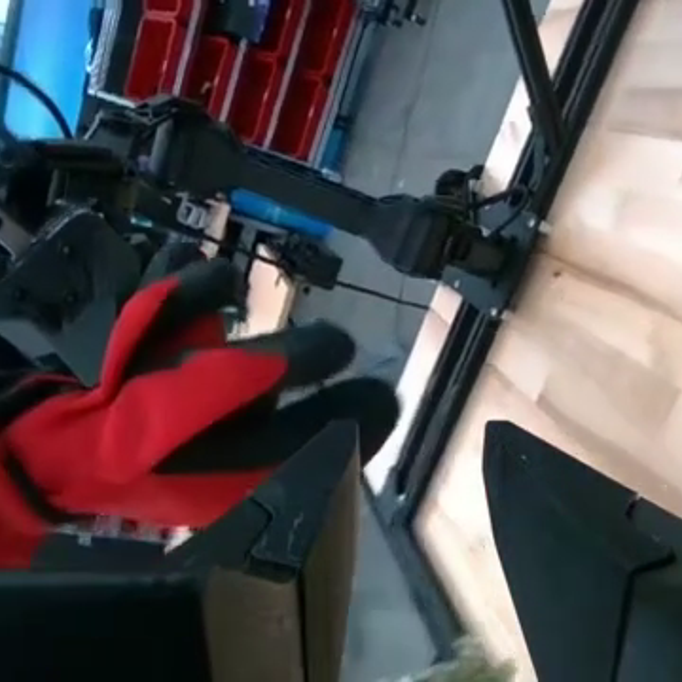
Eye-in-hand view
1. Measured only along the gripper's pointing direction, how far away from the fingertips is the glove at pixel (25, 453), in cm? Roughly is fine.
roughly 8 cm
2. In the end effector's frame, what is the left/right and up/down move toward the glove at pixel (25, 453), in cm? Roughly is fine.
13 cm to the left, 5 cm down
